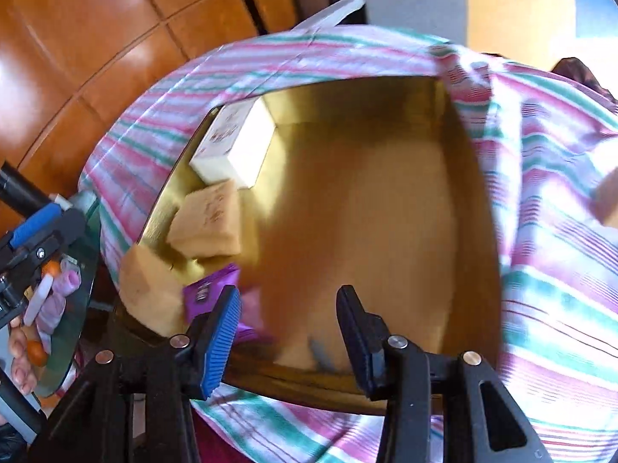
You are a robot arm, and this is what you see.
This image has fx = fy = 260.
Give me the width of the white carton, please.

72 mm wide.

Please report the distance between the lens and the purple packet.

I'd say 182 mm.

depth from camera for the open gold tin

It's about 144 mm away.

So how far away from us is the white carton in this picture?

Maybe 248 mm.

